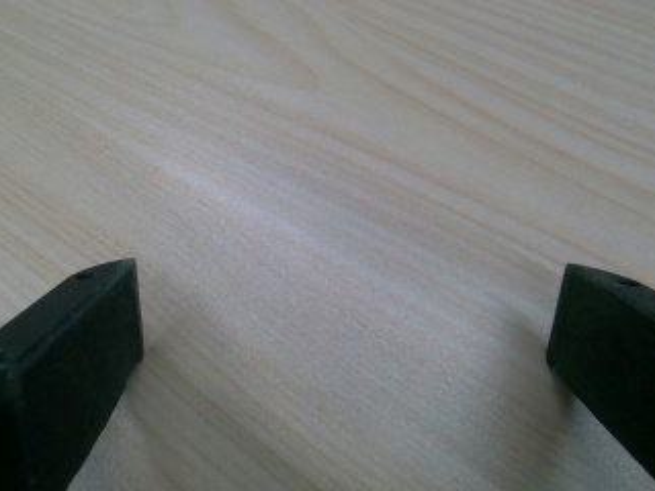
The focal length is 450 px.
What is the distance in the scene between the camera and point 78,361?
2.36 inches

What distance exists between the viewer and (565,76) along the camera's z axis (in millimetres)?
145

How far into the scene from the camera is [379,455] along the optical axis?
90 mm

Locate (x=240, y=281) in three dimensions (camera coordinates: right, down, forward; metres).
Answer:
(-0.021, 0.009, 0.106)

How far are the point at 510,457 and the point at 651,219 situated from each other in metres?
0.075

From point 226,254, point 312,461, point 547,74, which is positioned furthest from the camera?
point 547,74

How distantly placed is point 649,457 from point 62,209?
131 millimetres

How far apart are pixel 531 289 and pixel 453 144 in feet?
0.151

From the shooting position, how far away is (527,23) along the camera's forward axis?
156mm

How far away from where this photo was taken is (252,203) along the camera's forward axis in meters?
0.116

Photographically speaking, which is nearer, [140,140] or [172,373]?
[172,373]

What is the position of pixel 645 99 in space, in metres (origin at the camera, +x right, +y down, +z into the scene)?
(0.097, -0.045, 0.141)

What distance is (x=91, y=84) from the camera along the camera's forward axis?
0.436 feet

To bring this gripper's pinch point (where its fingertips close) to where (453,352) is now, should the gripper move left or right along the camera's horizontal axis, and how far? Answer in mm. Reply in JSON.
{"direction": "right", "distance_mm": 26}

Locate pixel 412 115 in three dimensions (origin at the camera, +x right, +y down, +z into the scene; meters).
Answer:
(0.025, -0.039, 0.133)

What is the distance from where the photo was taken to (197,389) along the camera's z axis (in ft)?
0.306

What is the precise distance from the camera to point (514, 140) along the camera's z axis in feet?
0.430

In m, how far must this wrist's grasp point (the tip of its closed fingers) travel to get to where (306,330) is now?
0.019

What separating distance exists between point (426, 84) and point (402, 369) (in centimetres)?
8.9

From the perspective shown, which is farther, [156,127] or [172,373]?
[156,127]

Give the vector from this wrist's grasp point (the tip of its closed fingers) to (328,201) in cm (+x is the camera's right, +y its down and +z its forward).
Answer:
(-0.2, -1.8, 0.5)

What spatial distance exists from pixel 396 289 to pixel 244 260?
37mm

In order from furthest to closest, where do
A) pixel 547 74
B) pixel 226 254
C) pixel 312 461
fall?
1. pixel 547 74
2. pixel 226 254
3. pixel 312 461

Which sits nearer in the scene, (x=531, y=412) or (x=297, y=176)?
(x=531, y=412)

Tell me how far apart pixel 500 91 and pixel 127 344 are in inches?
5.00

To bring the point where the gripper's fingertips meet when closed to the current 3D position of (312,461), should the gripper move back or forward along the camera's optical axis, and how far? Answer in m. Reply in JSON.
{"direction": "back", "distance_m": 0.024}

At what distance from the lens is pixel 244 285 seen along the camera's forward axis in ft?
0.345
